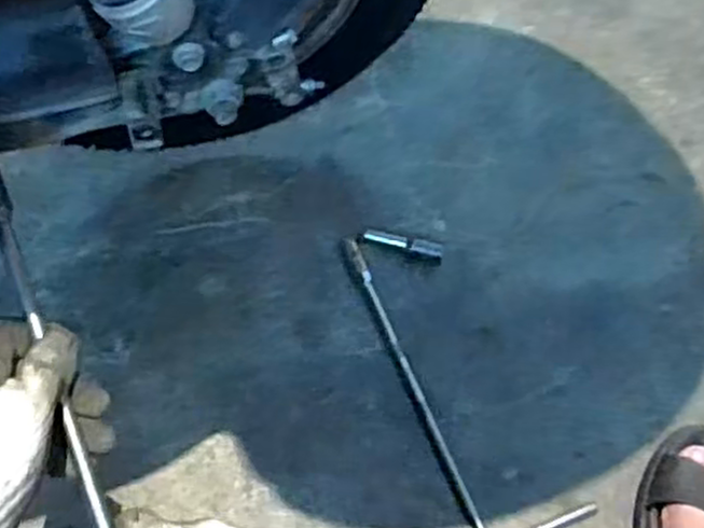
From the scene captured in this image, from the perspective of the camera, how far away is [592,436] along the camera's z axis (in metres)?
0.731

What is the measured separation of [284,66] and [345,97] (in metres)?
0.292

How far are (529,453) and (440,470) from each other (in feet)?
0.270

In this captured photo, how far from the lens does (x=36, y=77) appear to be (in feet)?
1.530

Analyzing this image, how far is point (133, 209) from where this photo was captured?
76.1cm

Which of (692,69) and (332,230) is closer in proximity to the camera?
(332,230)

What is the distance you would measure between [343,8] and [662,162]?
0.391 metres

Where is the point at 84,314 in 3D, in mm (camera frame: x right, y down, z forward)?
(-243, 45, 710)

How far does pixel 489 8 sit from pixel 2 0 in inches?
24.67

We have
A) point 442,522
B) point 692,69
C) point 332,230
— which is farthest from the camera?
point 692,69

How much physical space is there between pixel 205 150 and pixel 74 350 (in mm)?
384

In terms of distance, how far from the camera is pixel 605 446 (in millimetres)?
727

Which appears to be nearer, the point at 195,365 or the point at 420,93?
the point at 195,365

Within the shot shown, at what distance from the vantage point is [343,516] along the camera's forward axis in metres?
0.678

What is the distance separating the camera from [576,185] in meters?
0.819

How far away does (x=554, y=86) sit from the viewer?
0.871 meters

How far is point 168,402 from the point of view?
2.284 feet

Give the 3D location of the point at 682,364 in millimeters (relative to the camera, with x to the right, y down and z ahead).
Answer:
(304, 94, 777)

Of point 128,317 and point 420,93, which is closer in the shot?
point 128,317

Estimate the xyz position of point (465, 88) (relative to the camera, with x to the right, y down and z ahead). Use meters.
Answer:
(0.116, -0.183, 0.859)

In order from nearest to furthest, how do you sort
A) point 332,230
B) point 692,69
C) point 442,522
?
point 442,522 → point 332,230 → point 692,69

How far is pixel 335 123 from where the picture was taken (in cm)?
82.0

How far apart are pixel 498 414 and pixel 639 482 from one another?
0.421 ft
